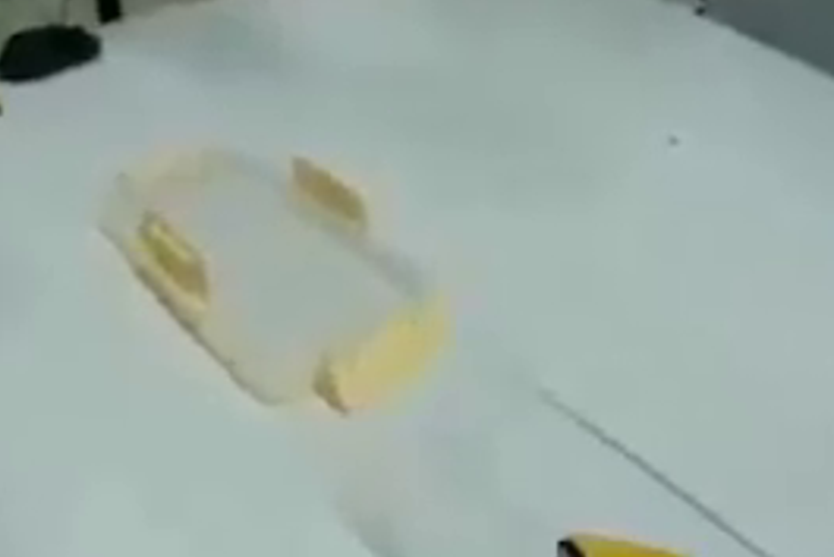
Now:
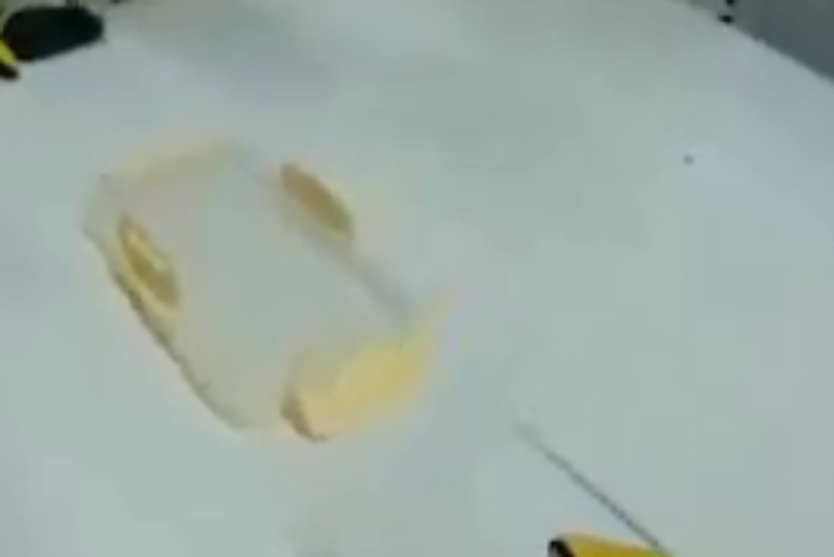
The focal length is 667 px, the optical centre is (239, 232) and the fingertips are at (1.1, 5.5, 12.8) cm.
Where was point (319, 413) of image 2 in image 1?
[348, 387]
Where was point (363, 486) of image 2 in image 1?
[392, 454]
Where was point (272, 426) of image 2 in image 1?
[303, 401]
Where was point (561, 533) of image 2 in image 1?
[572, 530]
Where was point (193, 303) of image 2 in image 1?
[220, 292]
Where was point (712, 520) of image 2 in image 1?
[730, 466]
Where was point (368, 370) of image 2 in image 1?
[386, 348]
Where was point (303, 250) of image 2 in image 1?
[319, 239]
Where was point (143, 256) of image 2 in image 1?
[168, 249]
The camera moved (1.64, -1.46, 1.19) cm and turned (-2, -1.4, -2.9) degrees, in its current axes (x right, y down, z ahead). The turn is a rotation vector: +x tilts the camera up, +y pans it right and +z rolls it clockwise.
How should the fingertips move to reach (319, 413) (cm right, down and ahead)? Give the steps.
In image 1: (348, 387)
Lens distortion: small
With the camera's turn undone = (348, 387) rotated by (2, 1.4, 2.9) degrees = (357, 369)
Disparity in y = 369 - 413 = -44 px
Pixels from centre = 369 - 232 = 137 px
Depth = (focal length * move down - pixels from centre * move ahead) / disparity = (667 * (-1.46) - 137 * 1.19) / (-44) = (-973.82 - 163.03) / (-44) = -1136.85 / (-44) = 25.8 cm
Right of the camera: about 3.2 cm
Down from the camera: about 7.3 cm
From the fingertips = (right, down, depth) - fingertips = (3.2, 7.3, 25.8) - (1.1, 5.5, 12.8) = (2.1, 1.8, 13.0) cm
If I closed now, would that point be between the fingertips? no
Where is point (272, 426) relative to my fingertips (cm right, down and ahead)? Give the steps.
In image 1: (303, 401)
Lens distortion: small
With the camera's turn undone = (303, 401) rotated by (2, 1.4, 2.9) degrees = (311, 380)
Disparity in y = 380 - 426 = -46 px
Pixels from centre = 380 - 232 = 148 px
Depth = (focal length * move down - pixels from centre * move ahead) / disparity = (667 * (-1.46) - 148 * 1.19) / (-46) = (-973.82 - 176.12) / (-46) = -1149.94 / (-46) = 25.0 cm
Right of the camera: about 1.3 cm
Down from the camera: about 7.5 cm
From the fingertips = (right, down, depth) - fingertips = (1.3, 7.5, 25.0) - (1.1, 5.5, 12.8) = (0.2, 2.0, 12.2) cm
If I closed now, would that point be between the fingertips? no
